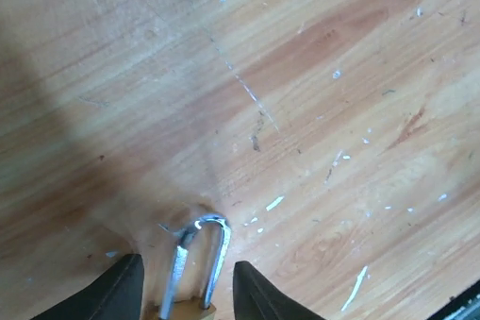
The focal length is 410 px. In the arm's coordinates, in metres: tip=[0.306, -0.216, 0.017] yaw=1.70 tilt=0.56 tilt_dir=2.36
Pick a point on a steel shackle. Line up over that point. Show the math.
Steel shackle: pixel (211, 218)
Going straight down, the gripper lands at: (172, 251)
Offset right in the picture ≈ 0.017 m
Offset up in the picture ≈ 0.012 m
Picture right, in the arm's axes = (cos(yaw), sin(yaw)) = (cos(1.70), sin(1.70)) = (-0.129, 0.992)
Picture up, in the arm's axes = (-sin(yaw), cos(yaw)) = (-0.992, -0.129)
Move = offset right · picture right + offset up · picture up = 0.017 · (-0.129, 0.992) + 0.012 · (-0.992, -0.129) = (-0.014, 0.015) m
New position = tip + move = (0.306, -0.216) + (-0.014, 0.015) = (0.292, -0.201) m
Distance to move = √((-0.014)² + 0.015²) = 0.021 m
Lined up before moving (within 0.02 m)? 0.021 ≥ 0.02, so no
